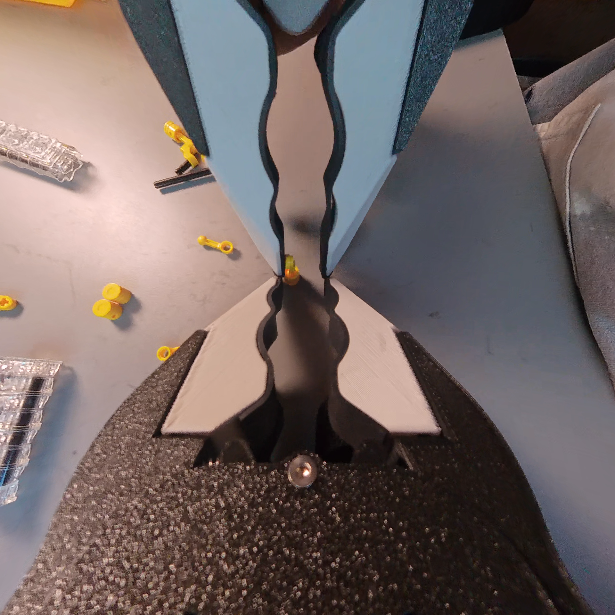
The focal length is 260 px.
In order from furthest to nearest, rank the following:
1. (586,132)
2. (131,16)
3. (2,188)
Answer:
(2,188)
(586,132)
(131,16)

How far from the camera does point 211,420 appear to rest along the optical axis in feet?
0.215

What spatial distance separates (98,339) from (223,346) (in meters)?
0.106

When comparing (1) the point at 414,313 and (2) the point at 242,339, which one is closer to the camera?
(2) the point at 242,339

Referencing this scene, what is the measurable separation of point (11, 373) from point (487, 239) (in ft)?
0.887

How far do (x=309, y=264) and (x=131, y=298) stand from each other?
4.23 inches

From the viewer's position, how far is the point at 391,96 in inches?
3.30

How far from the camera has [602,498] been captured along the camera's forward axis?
0.124m

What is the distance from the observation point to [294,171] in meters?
0.176

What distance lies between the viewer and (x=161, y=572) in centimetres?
4.0

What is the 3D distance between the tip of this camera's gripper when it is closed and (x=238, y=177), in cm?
7.0

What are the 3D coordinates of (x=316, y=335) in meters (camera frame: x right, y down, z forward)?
(0.005, 0.016, 0.147)

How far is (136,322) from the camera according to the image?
149mm

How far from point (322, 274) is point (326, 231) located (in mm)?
32

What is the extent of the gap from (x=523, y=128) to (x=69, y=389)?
0.334 m

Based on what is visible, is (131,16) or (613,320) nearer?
(131,16)

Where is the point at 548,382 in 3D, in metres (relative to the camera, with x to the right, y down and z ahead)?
(0.130, 0.040, 0.139)

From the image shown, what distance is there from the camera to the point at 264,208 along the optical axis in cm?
10.7

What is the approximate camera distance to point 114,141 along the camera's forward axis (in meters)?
0.183

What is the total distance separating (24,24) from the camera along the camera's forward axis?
21.4cm

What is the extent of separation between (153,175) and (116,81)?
0.314 ft

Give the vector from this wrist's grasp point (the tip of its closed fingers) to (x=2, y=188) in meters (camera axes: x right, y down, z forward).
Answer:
(-0.204, -0.065, 0.020)

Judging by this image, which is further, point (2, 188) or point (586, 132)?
point (2, 188)

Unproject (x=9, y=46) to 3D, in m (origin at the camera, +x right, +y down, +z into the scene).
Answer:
(-0.239, -0.210, 0.207)

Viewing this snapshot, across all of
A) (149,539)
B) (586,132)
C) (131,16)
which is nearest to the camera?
(149,539)

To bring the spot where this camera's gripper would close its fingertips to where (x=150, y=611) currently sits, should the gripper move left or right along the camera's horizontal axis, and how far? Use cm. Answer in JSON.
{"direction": "left", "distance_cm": 2.2}

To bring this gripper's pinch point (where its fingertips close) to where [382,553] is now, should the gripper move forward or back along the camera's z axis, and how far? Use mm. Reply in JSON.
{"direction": "back", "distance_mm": 111}
